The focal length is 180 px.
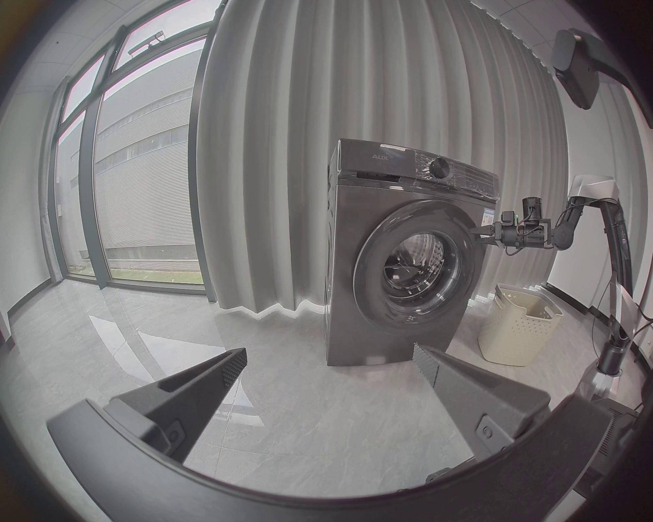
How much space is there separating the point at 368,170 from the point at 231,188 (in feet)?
2.29

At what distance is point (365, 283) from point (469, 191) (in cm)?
44.5

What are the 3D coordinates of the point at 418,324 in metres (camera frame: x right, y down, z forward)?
(0.363, 0.252, 0.625)

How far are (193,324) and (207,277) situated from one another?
307mm

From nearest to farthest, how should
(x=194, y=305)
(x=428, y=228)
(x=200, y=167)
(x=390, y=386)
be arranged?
(x=428, y=228) → (x=390, y=386) → (x=200, y=167) → (x=194, y=305)

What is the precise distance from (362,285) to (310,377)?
46.5cm

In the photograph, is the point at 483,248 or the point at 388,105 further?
the point at 388,105

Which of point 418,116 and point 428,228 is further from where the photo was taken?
point 418,116

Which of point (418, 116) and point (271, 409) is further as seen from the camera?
point (418, 116)

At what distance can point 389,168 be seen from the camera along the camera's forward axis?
41.6 cm

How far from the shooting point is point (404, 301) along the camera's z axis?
2.102 ft

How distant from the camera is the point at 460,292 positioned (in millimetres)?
582

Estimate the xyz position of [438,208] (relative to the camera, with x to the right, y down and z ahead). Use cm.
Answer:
(34.2, -15.7, 46.7)

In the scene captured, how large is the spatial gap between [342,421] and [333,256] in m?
0.57

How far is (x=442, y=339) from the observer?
0.67 meters

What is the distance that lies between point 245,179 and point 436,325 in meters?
1.06

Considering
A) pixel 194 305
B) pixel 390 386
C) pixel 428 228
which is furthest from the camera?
pixel 194 305

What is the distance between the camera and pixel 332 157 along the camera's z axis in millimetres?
537

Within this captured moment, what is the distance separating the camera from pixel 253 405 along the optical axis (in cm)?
50.6

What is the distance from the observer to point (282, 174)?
0.76 meters

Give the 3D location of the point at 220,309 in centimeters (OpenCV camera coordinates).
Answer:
(-68.4, 31.9, 103.4)

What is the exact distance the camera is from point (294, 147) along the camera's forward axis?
732 mm

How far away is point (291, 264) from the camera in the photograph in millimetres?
933
